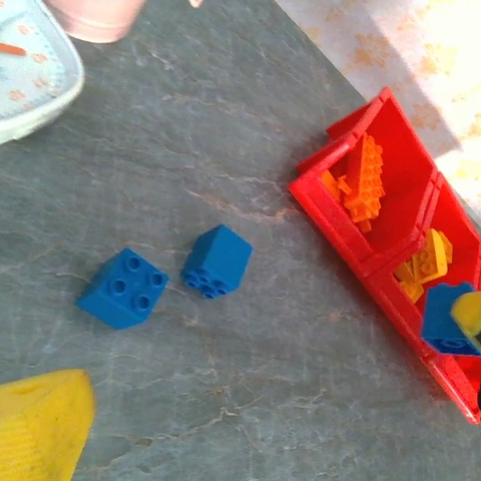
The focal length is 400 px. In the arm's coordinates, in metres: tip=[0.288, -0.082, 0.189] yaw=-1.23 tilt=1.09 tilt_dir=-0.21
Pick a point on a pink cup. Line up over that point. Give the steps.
Pink cup: at (93, 20)
Spot straight below the gripper: (55, 400)
Error right in the picture ≈ -0.031 m (measured in the arm's xy plane; from this camera angle, the point appears right of the landing spot)
Error up in the picture ≈ 0.247 m
Picture right, in the arm's axes = (cos(yaw), sin(yaw)) = (cos(-1.23), sin(-1.23)) = (0.334, -0.942)
Picture up, in the arm's axes = (-sin(yaw), cos(yaw)) = (0.942, 0.334)
Move = error right × picture right + error up × picture up = -0.031 × (0.334, -0.942) + 0.247 × (0.942, 0.334) = (0.222, 0.112) m
New position = tip + move = (0.288, -0.082) + (0.222, 0.112) = (0.510, 0.030) m
Length of the move = √(0.222² + 0.112²) = 0.249 m
Lined up before moving (within 0.02 m)? 0.249 ≥ 0.02, so no
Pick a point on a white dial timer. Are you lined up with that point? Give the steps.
White dial timer: at (24, 74)
Spot straight below the gripper: (55, 400)
Error right in the picture ≈ -0.058 m
Error up in the picture ≈ 0.170 m
Picture right, in the arm's axes = (cos(yaw), sin(yaw)) = (cos(-1.23), sin(-1.23)) = (0.334, -0.942)
Picture up, in the arm's axes = (-sin(yaw), cos(yaw)) = (0.942, 0.334)
Move = error right × picture right + error up × picture up = -0.058 × (0.334, -0.942) + 0.170 × (0.942, 0.334) = (0.141, 0.111) m
New position = tip + move = (0.288, -0.082) + (0.141, 0.111) = (0.429, 0.029) m
Length of the move = √(0.141² + 0.111²) = 0.179 m
Lined up (within 0.02 m)? 0.179 ≥ 0.02, so no
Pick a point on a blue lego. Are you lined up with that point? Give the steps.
Blue lego: at (121, 295)
Spot straight below the gripper: (55, 400)
Error right in the picture ≈ 0.011 m
Error up in the picture ≈ 0.052 m
Picture right, in the arm's axes = (cos(yaw), sin(yaw)) = (cos(-1.23), sin(-1.23)) = (0.334, -0.942)
Picture up, in the arm's axes = (-sin(yaw), cos(yaw)) = (0.942, 0.334)
Move = error right × picture right + error up × picture up = 0.011 × (0.334, -0.942) + 0.052 × (0.942, 0.334) = (0.053, 0.007) m
New position = tip + move = (0.288, -0.082) + (0.053, 0.007) = (0.341, -0.075) m
Length of the move = √(0.053² + 0.007²) = 0.053 m
Lined up (within 0.02 m)? 0.053 ≥ 0.02, so no
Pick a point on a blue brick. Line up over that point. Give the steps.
Blue brick: at (442, 333)
Spot straight below the gripper: (55, 400)
Error right in the picture ≈ 0.187 m
Error up in the picture ≈ 0.040 m
Picture right, in the arm's axes = (cos(yaw), sin(yaw)) = (cos(-1.23), sin(-1.23)) = (0.334, -0.942)
Picture up, in the arm's axes = (-sin(yaw), cos(yaw)) = (0.942, 0.334)
Move = error right × picture right + error up × picture up = 0.187 × (0.334, -0.942) + 0.040 × (0.942, 0.334) = (0.100, -0.163) m
New position = tip + move = (0.288, -0.082) + (0.100, -0.163) = (0.388, -0.245) m
Length of the move = √(0.100² + (-0.163)²) = 0.191 m
Lined up before moving (within 0.02 m)? 0.191 ≥ 0.02, so no
